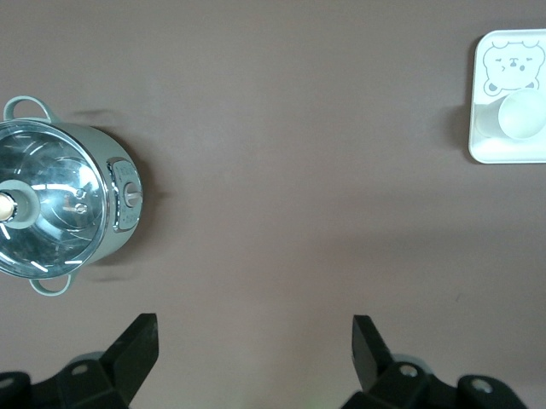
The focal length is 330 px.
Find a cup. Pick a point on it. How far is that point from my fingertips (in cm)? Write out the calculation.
Where the fingertips would meet: pixel (254, 333), depth ≈ 16.4 cm
Cup: pixel (516, 117), depth ≈ 49.8 cm
Ahead = object depth - fingertip depth = 49.8 - 16.4 = 33.4 cm
Right of the fingertips ≈ 37.6 cm
Down from the fingertips ≈ -20.1 cm
Distance = sqrt(ahead^2 + right^2 + down^2) = sqrt(33.4^2 + 37.6^2 + (-20.1)^2) = 54.2 cm
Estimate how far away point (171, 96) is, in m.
0.59
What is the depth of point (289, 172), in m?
0.61
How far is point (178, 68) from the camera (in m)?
0.59
